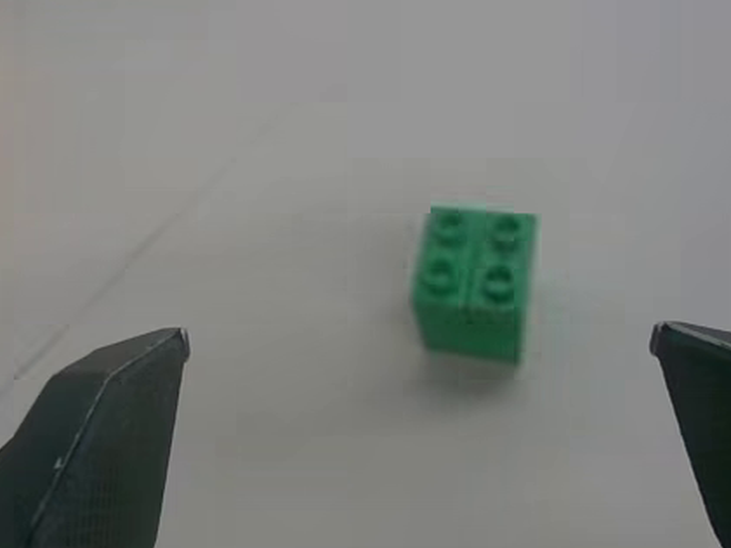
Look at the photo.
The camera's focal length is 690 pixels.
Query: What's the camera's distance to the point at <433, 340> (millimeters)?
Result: approx. 212 mm
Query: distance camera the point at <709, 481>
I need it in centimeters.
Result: approx. 8.6 cm
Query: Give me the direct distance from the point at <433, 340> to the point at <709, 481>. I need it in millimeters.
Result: approx. 128 mm
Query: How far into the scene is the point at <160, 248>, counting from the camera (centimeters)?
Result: approx. 28.5 cm
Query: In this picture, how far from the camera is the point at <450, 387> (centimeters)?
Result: approx. 21.1 cm
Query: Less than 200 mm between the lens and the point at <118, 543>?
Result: yep
